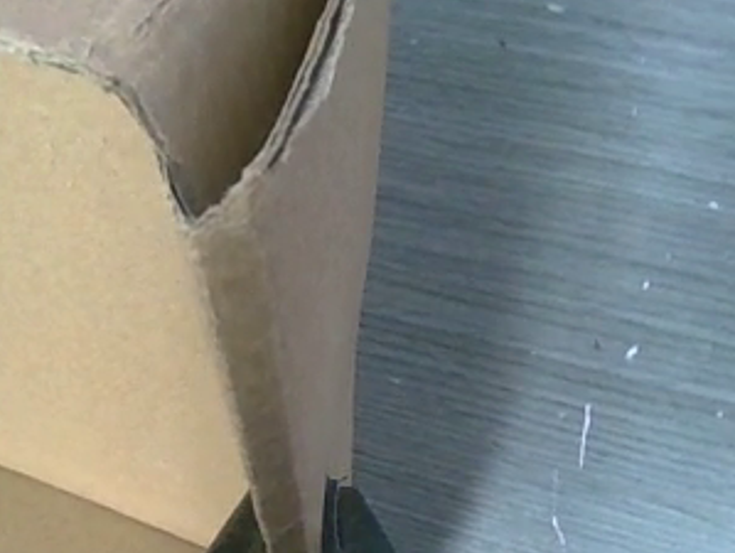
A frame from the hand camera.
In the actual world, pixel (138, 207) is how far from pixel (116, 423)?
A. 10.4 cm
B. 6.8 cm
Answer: B. 6.8 cm
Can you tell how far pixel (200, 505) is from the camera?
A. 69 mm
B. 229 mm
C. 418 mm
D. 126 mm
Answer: B. 229 mm
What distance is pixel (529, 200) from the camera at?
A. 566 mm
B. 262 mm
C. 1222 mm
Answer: B. 262 mm
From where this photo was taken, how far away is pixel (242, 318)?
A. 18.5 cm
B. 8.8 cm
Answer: B. 8.8 cm
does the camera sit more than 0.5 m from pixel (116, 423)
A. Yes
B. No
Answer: B. No
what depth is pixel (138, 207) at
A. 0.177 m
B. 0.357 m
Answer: A. 0.177 m
